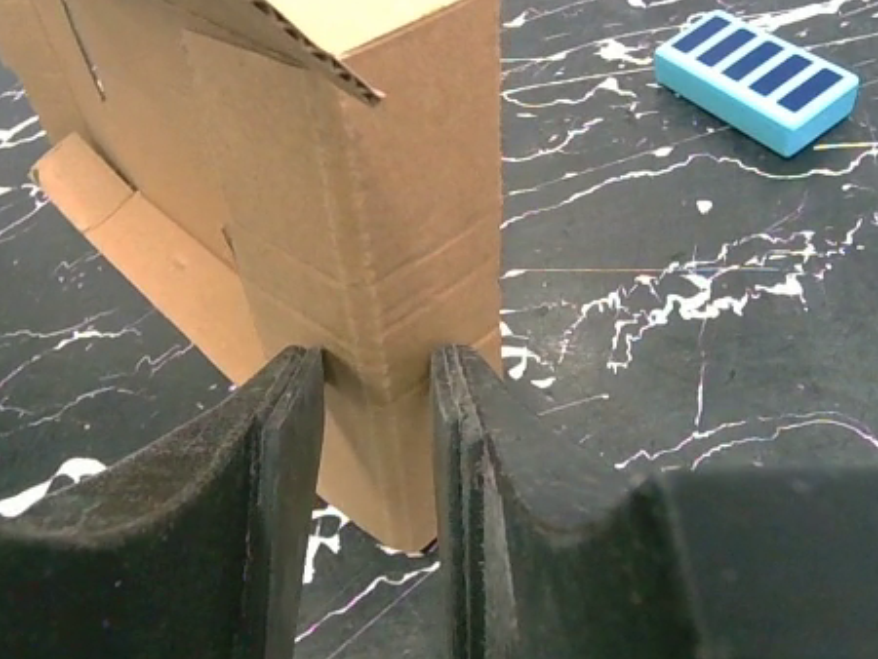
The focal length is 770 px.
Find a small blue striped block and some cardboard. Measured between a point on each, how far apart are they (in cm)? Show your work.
Small blue striped block: at (775, 92), depth ≈ 23.2 cm
Cardboard: at (264, 92), depth ≈ 11.7 cm
Offset in the image plane ≈ 13.6 cm
Depth offset = 23.2 - 11.7 = 11.5 cm
Total distance = √(offset in the image plane² + depth offset²) = √(13.6² + 11.5²) = 17.8 cm
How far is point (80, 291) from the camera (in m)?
0.287
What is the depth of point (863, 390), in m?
0.187
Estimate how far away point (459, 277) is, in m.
0.140
